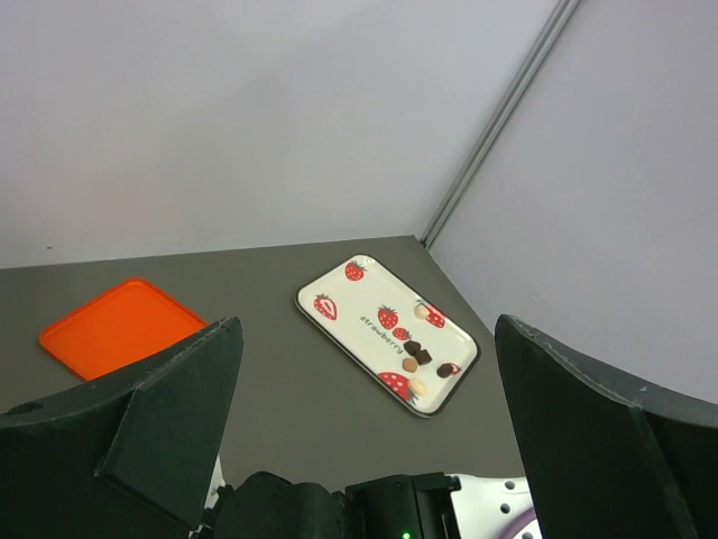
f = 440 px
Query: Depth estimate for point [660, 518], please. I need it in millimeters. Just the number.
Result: 68
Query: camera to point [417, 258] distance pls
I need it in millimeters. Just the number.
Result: 1115
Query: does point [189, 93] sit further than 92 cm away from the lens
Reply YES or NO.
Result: NO.
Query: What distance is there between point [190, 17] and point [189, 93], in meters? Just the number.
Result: 0.105
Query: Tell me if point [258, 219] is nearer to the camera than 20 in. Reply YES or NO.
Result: NO.
